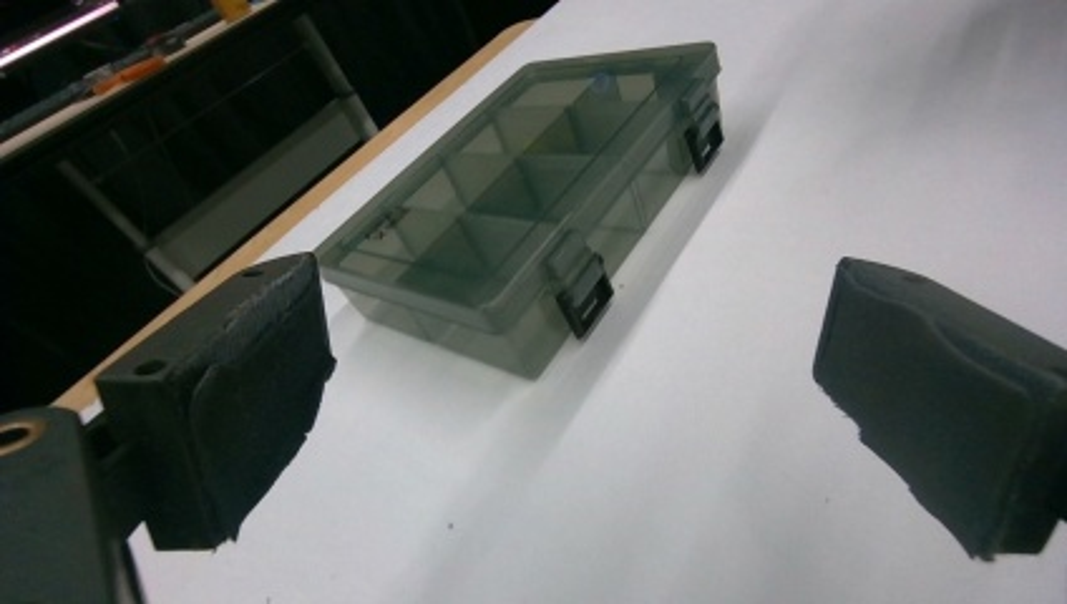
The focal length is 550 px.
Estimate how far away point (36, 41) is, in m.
1.320
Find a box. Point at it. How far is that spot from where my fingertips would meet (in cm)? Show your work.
Where the fingertips would meet: pixel (582, 311), depth ≈ 11.2 cm
Box: pixel (479, 252), depth ≈ 22.1 cm
Ahead = object depth - fingertip depth = 22.1 - 11.2 = 10.9 cm
Right of the fingertips ≈ -3.2 cm
Down from the fingertips ≈ -2.2 cm
Total distance = √(ahead² + right² + down²) = √(10.9² + (-3.2)² + (-2.2)²) = 11.6 cm
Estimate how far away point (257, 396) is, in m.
0.076
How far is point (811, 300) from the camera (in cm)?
20.1
